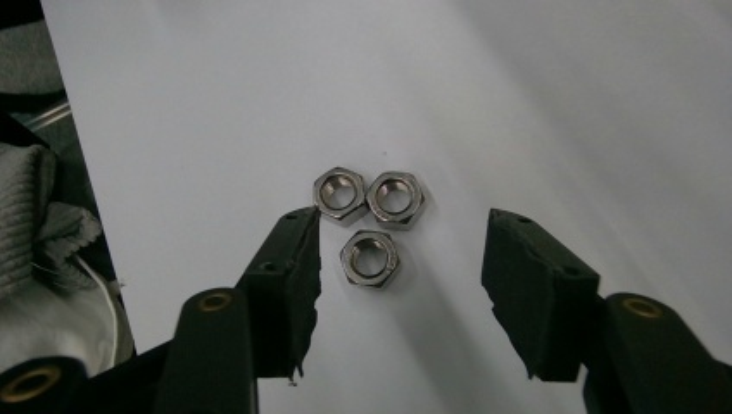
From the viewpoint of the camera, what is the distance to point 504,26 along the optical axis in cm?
17.3

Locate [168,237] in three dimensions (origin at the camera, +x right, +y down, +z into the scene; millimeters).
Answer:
(-89, 14, 168)

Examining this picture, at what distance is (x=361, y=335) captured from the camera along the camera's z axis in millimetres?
141

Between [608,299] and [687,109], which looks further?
[687,109]

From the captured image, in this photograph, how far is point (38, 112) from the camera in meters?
1.080

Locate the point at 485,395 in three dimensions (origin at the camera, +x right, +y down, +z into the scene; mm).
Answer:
(41, 65, 128)

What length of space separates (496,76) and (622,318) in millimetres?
129

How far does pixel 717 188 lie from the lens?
13.6 centimetres

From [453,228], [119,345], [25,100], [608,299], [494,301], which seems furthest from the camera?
[25,100]

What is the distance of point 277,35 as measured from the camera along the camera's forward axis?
19.4cm

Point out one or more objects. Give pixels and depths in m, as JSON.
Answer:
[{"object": "nuts", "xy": [392, 218], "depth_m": 0.143}]

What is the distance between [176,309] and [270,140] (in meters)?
0.084

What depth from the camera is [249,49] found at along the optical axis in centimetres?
19.5

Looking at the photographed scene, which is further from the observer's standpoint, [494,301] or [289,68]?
[289,68]

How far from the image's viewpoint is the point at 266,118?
17.9 centimetres

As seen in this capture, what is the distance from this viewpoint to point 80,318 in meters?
0.262

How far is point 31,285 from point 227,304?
0.278 metres

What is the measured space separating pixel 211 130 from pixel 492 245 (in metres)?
0.146
